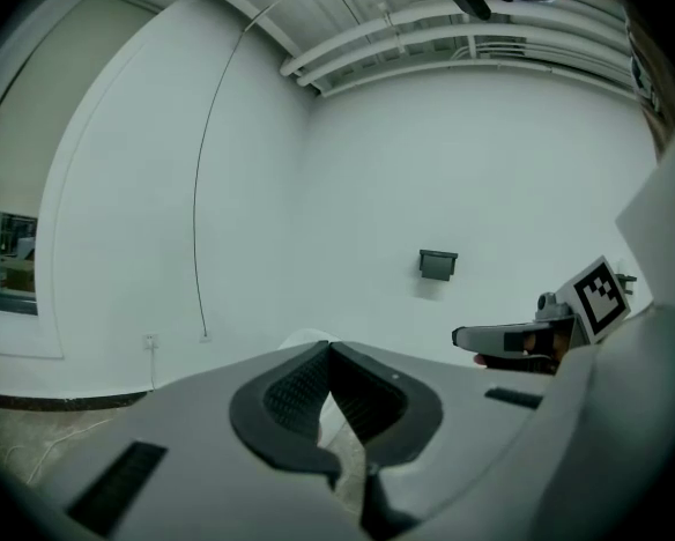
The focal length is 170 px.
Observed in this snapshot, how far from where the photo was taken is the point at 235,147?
906 millimetres

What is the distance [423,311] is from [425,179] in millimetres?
751

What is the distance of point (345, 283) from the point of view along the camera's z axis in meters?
1.14

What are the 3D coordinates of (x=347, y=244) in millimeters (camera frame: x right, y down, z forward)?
(66, -172, 1143)

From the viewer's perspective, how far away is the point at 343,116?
1.22m

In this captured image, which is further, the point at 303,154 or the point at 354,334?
the point at 303,154

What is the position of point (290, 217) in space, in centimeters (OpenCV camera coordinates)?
(-40.4, -45.4, 143.1)

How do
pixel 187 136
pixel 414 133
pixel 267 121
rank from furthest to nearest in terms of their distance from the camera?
pixel 267 121
pixel 414 133
pixel 187 136

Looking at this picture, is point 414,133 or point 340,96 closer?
point 414,133

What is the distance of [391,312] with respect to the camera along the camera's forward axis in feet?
3.18

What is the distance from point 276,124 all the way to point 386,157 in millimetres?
957

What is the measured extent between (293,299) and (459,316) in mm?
1140

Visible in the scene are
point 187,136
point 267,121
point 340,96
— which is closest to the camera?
point 187,136

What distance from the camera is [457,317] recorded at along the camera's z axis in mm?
788

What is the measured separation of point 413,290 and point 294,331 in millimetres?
955

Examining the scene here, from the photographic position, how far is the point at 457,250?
80.3 cm

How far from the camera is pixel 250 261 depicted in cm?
117.4

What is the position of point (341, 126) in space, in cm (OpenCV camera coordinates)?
(4.6, -123.7, 122.4)

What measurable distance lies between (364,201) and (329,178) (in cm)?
39.2

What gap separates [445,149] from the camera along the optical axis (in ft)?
2.68

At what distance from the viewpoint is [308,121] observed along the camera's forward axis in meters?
1.39

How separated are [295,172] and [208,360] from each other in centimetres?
163.6

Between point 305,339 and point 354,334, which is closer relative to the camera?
point 305,339
